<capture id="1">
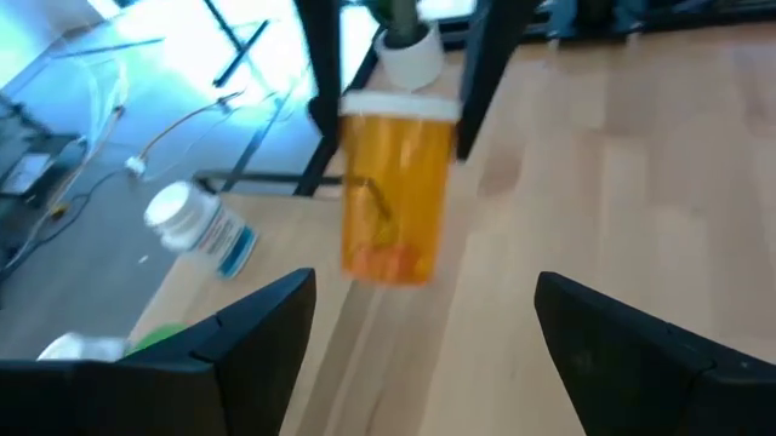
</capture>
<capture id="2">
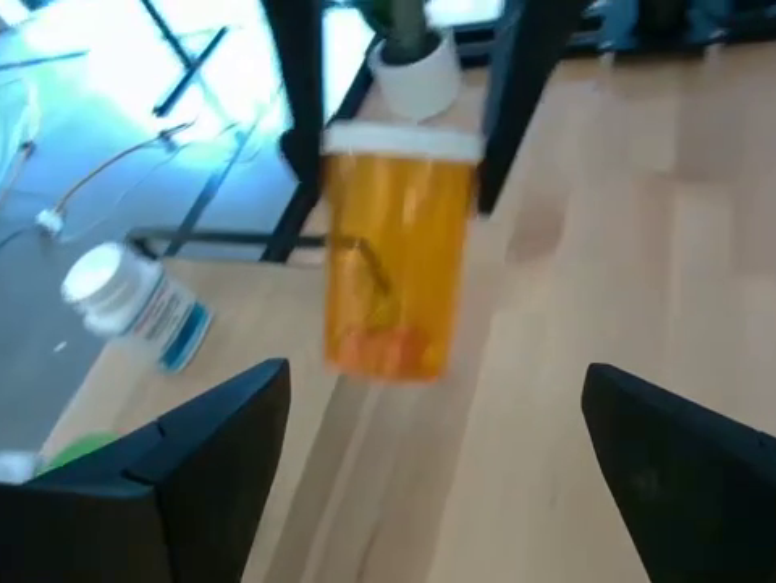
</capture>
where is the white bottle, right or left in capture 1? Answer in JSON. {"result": "left"}
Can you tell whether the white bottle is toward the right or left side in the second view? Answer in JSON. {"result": "left"}
